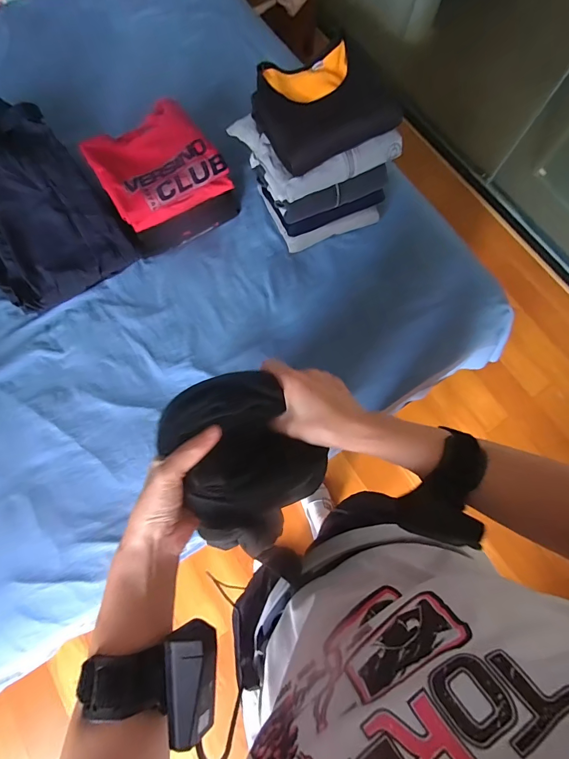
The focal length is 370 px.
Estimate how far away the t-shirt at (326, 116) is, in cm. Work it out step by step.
Edge pixels: (259, 129), (376, 70)
True size ≈ 25.5 cm
Apparent size = √((376 - 259)² + (129 - 70)²) = 131 px
Depth = focal length · true size / apparent size = 370 · 25.5 / 131 = 72.0 cm
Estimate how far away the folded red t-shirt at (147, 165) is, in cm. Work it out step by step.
Edge pixels: (106, 193), (207, 139)
True size ≈ 26.8 cm
Apparent size = √((207 - 106)² + (193 - 139)²) = 115 px
Depth = focal length · true size / apparent size = 370 · 26.8 / 115 = 86.2 cm
